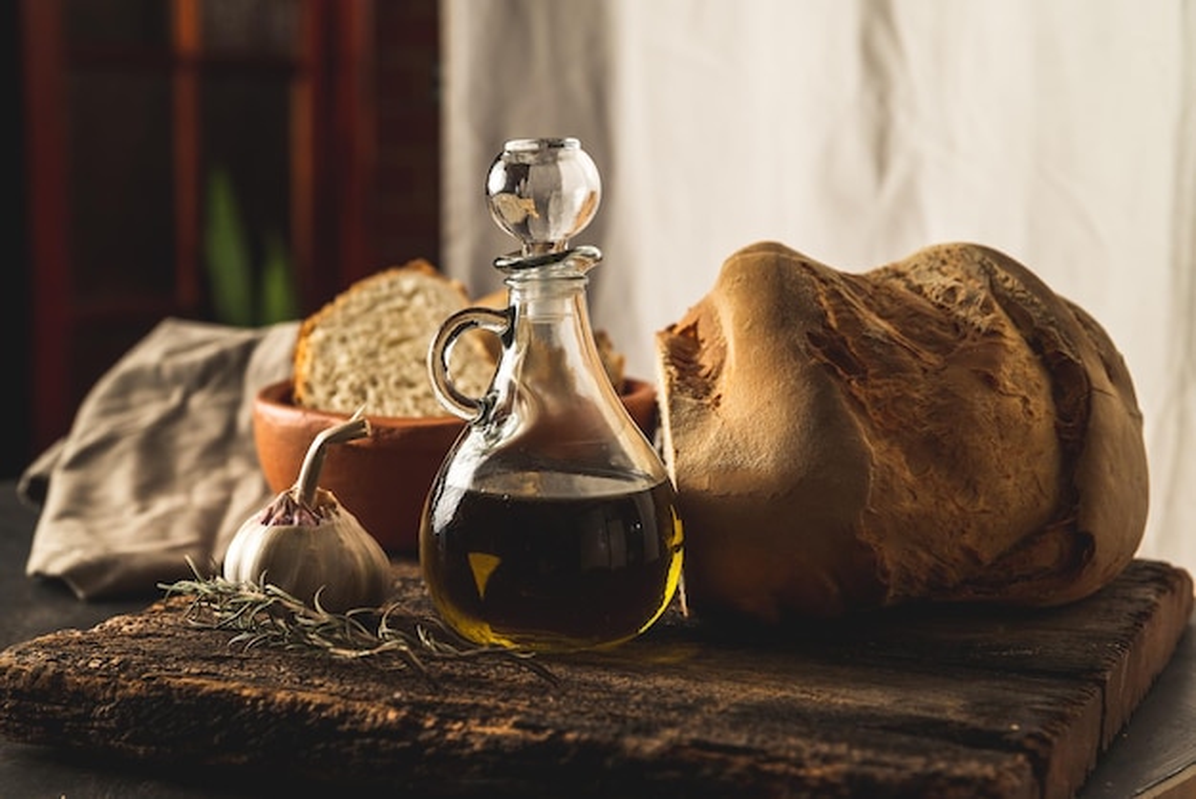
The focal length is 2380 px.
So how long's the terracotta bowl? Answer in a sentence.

Along its longest axis, the terracotta bowl measures 15.1 centimeters.

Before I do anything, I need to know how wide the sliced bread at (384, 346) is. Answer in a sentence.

A gripper closing on the sliced bread at (384, 346) needs an opening of about 7.9 centimeters.

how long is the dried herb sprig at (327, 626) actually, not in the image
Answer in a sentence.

Measured along its longest side, the dried herb sprig at (327, 626) is about 13.5 centimeters.

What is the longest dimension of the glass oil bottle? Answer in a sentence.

In real life, the glass oil bottle is about 17.0 centimeters long.

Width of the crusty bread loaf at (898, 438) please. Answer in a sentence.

The crusty bread loaf at (898, 438) is roughly 17.1 centimeters across.

